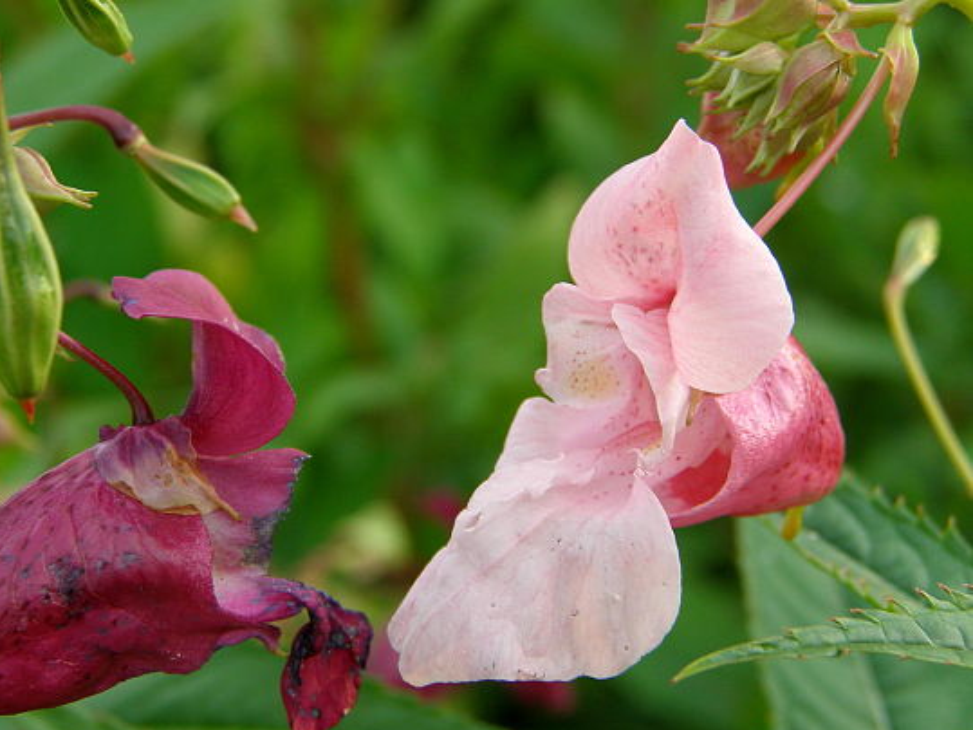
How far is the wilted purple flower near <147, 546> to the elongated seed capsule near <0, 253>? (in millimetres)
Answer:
~26 mm.
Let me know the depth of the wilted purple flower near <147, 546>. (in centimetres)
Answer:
~15.2 cm.
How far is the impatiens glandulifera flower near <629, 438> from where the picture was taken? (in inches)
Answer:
~6.4 in.
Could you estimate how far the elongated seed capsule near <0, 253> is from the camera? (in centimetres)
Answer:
~13.6 cm.
